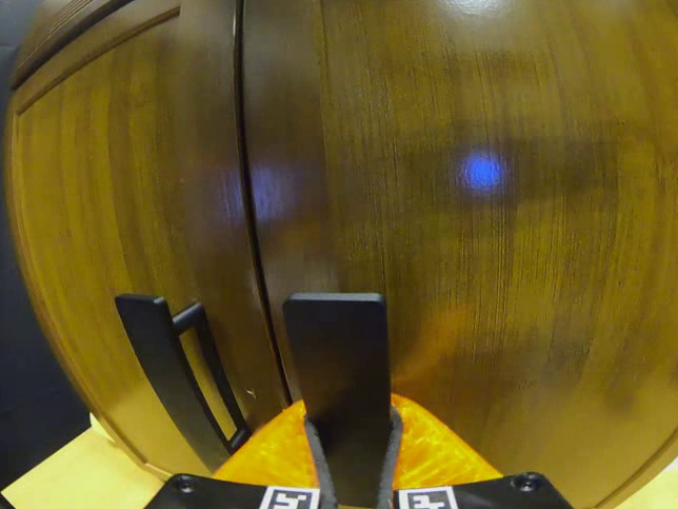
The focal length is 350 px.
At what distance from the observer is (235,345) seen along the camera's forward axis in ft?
0.485

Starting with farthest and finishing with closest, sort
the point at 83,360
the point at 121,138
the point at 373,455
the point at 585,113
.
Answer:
the point at 83,360, the point at 121,138, the point at 373,455, the point at 585,113

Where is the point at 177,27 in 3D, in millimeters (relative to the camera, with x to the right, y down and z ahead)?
(-77, -119, 109)

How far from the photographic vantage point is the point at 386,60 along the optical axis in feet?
0.306

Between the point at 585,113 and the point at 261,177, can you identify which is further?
the point at 261,177

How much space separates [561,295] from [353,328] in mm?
76

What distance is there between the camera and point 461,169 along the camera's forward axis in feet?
0.325

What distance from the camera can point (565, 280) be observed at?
0.099 m

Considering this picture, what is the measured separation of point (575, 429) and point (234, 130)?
0.720 ft

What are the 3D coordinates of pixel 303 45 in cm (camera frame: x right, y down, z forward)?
(-1.4, -8.4, 9.8)

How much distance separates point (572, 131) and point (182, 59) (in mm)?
157

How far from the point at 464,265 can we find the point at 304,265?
0.188 ft

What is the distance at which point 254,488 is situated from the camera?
64mm

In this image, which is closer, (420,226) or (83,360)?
(420,226)

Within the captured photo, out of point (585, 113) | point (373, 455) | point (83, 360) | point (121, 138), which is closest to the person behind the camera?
point (585, 113)

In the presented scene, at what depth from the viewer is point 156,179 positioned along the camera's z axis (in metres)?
0.135

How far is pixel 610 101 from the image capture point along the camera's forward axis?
0.075m

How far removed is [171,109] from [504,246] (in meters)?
0.147

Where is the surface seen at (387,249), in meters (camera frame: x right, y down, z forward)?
(0.017, -0.002, 0.114)

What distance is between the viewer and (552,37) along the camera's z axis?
7.4cm

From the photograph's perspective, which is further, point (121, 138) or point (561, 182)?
point (121, 138)

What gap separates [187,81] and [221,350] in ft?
0.460

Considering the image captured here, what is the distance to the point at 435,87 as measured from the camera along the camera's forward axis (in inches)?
3.65
